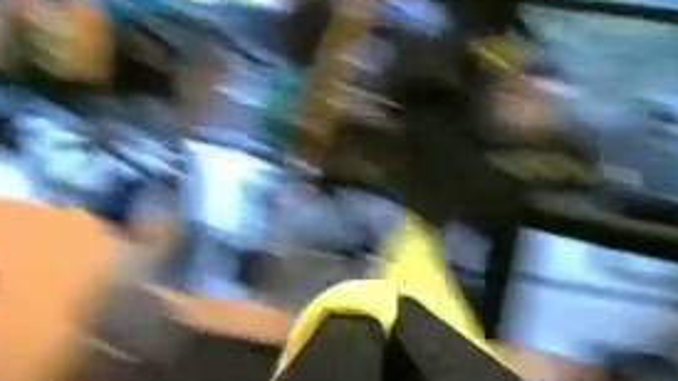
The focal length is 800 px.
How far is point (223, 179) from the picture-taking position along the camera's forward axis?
9.471 feet

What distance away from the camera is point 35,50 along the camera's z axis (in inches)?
81.61

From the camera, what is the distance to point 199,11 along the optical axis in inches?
82.04

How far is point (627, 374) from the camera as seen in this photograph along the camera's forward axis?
92.0 centimetres

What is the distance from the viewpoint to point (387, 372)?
89mm

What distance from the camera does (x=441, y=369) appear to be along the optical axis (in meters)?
0.08

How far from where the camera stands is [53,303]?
98.6 cm
